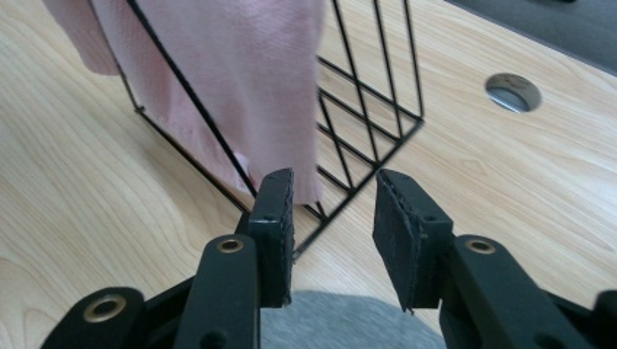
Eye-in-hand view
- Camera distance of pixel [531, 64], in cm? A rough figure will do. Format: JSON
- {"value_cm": 31}
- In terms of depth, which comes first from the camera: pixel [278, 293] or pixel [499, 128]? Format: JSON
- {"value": "pixel [278, 293]"}
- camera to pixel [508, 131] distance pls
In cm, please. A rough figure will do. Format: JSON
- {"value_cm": 26}
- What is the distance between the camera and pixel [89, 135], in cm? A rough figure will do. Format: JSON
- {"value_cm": 26}
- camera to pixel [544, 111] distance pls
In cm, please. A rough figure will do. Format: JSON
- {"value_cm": 28}
